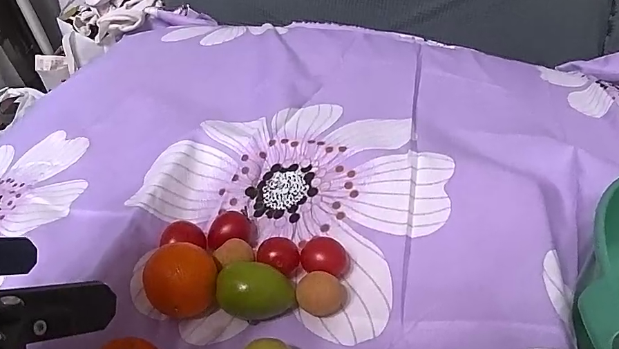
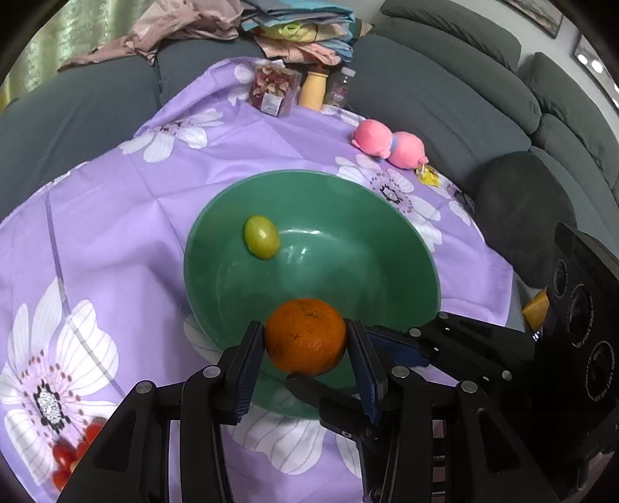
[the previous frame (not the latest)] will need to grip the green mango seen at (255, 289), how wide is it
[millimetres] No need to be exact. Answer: My estimate is 45 millimeters.
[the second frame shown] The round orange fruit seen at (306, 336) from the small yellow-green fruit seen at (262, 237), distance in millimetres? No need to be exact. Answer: My estimate is 142 millimeters.
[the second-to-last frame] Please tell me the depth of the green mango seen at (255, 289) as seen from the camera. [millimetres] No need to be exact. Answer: Roughly 232 millimeters.
